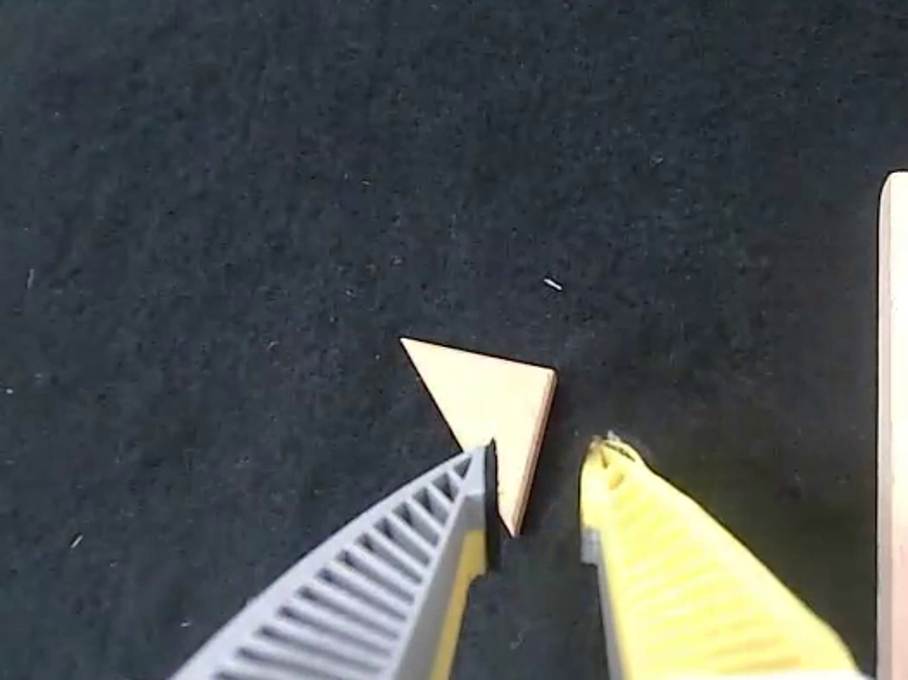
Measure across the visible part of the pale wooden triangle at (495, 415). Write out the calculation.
True size ~ 2.4 cm
Edge pixels: (456, 438), (557, 381)
Size in the image = sqrt((557 - 456)**2 + (438 - 381)**2) = 116 px
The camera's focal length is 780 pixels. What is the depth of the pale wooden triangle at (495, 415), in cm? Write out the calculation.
Distance from the camera = focal length * true size / size in the image = 780 * 2.4 / 116 = 16.1 cm
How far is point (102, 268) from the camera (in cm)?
19.8
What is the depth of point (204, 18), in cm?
22.5
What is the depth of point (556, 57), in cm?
20.1
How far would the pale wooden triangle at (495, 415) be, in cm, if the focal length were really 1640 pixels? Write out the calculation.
Distance from the camera = focal length * true size / size in the image = 1640 * 2.4 / 116 = 33.9 cm
